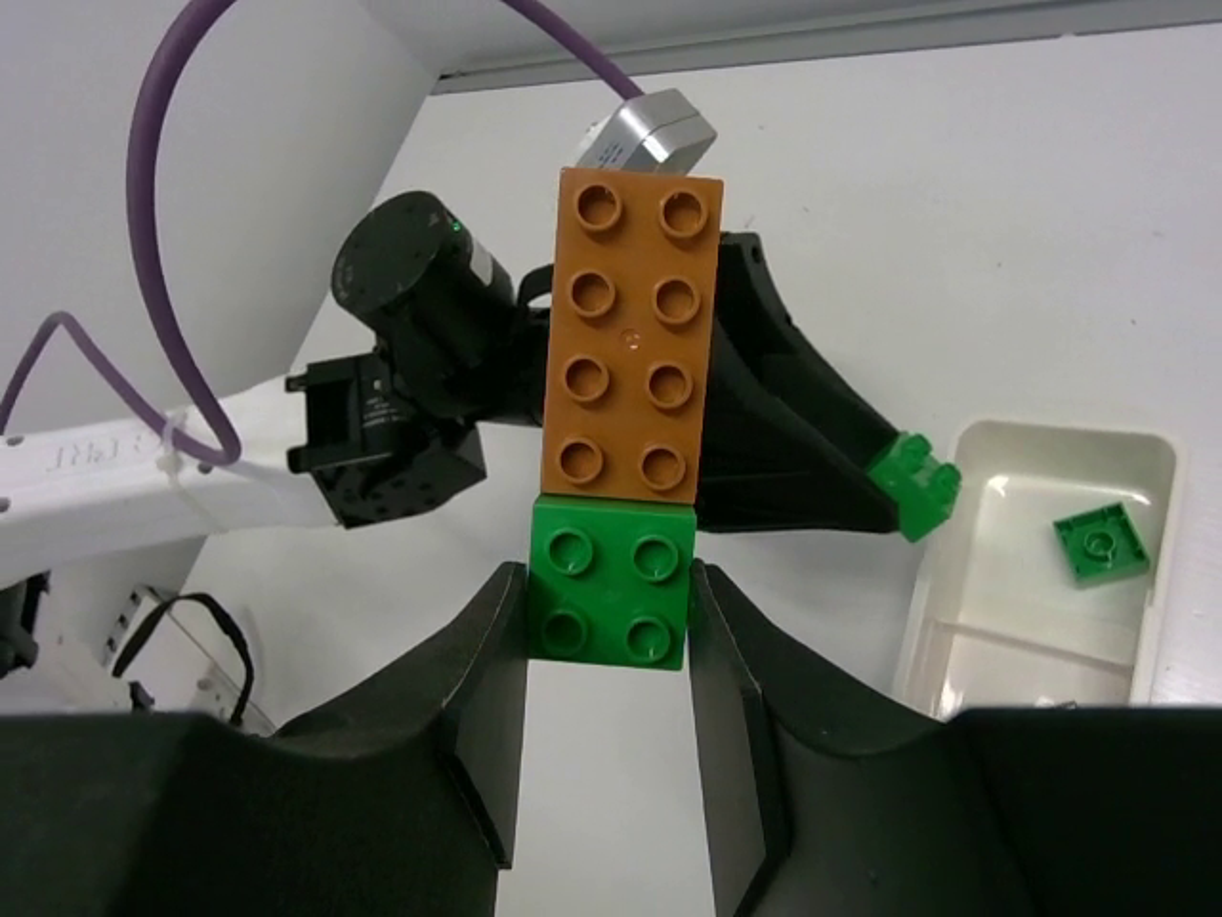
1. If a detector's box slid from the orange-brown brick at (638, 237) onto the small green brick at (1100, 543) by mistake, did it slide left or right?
right
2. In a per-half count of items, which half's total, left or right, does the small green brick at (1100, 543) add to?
right
